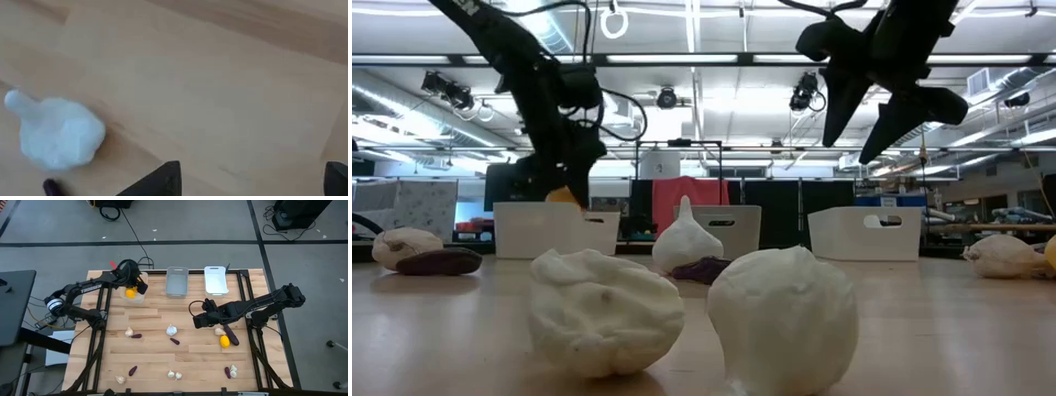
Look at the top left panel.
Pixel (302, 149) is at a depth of 0.213 meters.
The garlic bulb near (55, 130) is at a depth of 0.248 meters.
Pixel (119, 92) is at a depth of 0.280 meters.
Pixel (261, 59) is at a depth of 0.236 meters.
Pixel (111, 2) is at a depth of 0.299 meters.
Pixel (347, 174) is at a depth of 0.086 meters.
